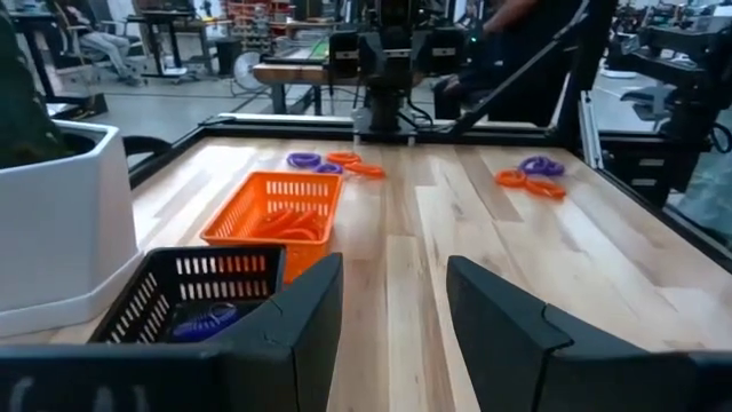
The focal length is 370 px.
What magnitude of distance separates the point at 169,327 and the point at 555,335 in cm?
31.0

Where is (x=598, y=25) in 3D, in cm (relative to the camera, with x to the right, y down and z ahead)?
(39.0, -31.2, 62.3)

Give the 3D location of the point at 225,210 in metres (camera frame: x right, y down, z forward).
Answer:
(-0.142, 0.000, 0.367)

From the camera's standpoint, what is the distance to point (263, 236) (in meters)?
0.397

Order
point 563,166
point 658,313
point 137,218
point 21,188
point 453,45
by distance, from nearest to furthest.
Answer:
point 21,188 < point 658,313 < point 137,218 < point 453,45 < point 563,166

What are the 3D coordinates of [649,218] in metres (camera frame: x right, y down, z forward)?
(0.367, 0.011, 0.481)

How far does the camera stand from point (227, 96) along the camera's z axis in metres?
3.498

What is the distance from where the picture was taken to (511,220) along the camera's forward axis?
0.467m

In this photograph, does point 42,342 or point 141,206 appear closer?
point 42,342

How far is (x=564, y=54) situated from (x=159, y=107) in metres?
3.319

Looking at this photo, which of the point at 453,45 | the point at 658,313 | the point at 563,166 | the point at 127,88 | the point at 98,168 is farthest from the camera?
the point at 127,88

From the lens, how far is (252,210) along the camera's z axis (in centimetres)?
42.9

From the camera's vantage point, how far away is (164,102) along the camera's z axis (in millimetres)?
3301

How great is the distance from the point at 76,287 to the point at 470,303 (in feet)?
1.100

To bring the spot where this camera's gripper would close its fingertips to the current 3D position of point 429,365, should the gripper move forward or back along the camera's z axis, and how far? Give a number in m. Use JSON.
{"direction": "forward", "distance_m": 0.164}

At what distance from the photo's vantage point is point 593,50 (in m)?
0.643

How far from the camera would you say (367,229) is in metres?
0.443

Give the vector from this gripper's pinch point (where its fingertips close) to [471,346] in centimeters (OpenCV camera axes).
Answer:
(1.5, 1.4, -2.1)

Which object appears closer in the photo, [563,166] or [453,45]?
[453,45]

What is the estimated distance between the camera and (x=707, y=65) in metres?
0.647

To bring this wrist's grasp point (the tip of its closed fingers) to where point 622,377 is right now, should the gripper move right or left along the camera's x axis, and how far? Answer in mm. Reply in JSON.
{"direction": "right", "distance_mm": 21}

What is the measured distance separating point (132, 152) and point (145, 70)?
3.909 metres

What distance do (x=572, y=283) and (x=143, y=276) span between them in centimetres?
38.1

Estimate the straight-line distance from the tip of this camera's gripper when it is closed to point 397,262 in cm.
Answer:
27.9

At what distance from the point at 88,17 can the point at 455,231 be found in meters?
4.340

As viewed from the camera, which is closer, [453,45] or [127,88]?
[453,45]

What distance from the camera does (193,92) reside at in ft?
11.671
